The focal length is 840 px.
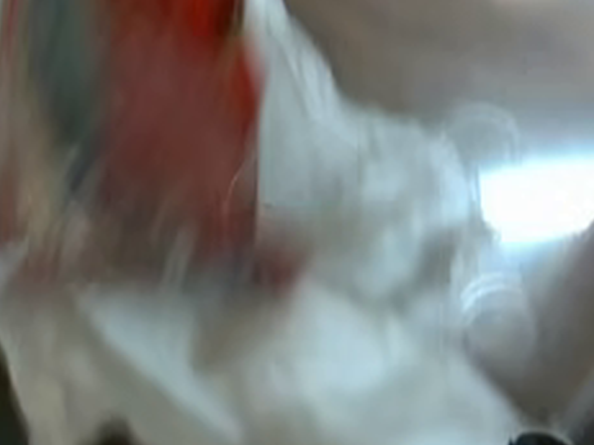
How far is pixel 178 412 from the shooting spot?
0.155 m

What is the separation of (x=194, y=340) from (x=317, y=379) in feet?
0.082

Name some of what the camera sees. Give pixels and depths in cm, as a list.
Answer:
- napkin [317,379]: 16.1 cm

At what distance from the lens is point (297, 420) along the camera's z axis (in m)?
0.160

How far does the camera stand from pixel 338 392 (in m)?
0.163

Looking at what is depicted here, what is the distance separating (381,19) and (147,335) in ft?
0.318

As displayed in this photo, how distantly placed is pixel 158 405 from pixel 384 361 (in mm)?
44

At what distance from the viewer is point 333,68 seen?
0.201 metres

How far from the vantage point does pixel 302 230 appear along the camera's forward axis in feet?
0.562

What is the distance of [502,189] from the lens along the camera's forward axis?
0.206 metres

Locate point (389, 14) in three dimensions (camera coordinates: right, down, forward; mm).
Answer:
(21, -49, 202)

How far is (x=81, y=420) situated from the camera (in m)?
0.166

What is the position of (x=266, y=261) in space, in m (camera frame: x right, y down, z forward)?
(-0.006, 0.007, 0.159)

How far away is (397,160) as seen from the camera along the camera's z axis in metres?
0.193
